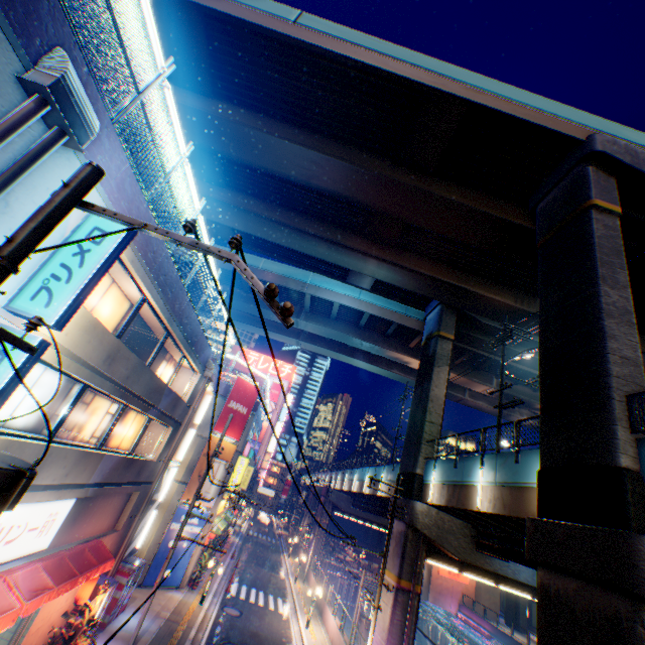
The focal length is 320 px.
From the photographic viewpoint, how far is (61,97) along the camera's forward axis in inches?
194

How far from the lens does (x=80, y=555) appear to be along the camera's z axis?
10.8 meters

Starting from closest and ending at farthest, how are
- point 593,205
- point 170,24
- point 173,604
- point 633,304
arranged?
1. point 593,205
2. point 170,24
3. point 173,604
4. point 633,304

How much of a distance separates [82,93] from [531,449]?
1714 centimetres

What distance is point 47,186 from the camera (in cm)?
568

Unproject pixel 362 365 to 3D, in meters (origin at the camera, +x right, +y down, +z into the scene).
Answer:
(5.00, 5.38, 40.50)

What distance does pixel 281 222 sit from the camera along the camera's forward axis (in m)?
24.6

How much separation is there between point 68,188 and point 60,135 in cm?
297

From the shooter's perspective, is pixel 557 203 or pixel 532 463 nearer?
pixel 532 463

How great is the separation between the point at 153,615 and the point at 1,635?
28.3 ft

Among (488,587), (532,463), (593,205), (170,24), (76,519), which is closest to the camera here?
(76,519)

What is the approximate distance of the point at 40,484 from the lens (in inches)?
322

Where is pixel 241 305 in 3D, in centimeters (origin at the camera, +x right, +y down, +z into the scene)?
(-917, -188, 3644)

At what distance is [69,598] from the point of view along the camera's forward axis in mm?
11812

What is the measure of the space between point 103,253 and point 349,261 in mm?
20957

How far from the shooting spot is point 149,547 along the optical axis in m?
19.6

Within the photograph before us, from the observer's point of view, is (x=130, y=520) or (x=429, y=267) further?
(x=429, y=267)

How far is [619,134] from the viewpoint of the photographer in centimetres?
1616

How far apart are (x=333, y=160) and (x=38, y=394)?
1726 cm

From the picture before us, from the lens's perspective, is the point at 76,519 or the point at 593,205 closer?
the point at 76,519

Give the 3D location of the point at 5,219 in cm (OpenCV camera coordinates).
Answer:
(-510, -166, 519)

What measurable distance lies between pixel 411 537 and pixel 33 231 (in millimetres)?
23123

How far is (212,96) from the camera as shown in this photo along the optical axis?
1895 cm
